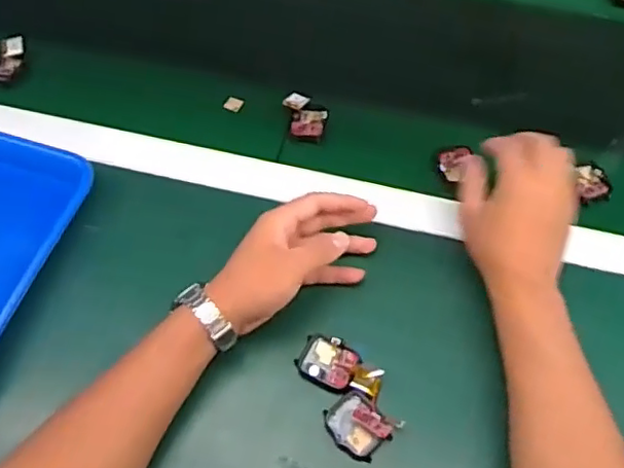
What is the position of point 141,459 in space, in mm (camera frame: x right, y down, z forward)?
(-118, 156, 438)

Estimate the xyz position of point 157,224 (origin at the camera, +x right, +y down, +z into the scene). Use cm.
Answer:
(-14.1, -0.8, 57.6)

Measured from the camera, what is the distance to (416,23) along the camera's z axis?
2.648ft

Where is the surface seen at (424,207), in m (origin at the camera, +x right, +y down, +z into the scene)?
(0.096, -0.023, 0.536)

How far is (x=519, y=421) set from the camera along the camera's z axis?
0.434m

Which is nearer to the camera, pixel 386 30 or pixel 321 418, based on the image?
pixel 321 418

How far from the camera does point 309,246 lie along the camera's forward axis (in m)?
0.482

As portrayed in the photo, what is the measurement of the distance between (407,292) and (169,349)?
193 mm

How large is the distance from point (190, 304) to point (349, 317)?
0.421ft

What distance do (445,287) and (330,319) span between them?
0.096 m

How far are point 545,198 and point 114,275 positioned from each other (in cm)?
36.4

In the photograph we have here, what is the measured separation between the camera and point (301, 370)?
0.485 m

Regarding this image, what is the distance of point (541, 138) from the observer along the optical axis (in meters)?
0.493

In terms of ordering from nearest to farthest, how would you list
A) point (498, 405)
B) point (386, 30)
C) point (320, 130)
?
point (498, 405)
point (320, 130)
point (386, 30)

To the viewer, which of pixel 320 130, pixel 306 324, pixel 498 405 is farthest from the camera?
pixel 320 130

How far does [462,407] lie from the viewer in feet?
1.520

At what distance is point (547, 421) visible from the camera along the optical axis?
1.364 ft

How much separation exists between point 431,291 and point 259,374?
0.151m

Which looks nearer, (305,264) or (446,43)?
(305,264)

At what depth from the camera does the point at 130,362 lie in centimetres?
43.4

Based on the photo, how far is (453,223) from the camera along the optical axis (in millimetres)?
523

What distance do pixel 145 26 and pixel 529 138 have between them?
1.440 ft

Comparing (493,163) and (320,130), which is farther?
(320,130)
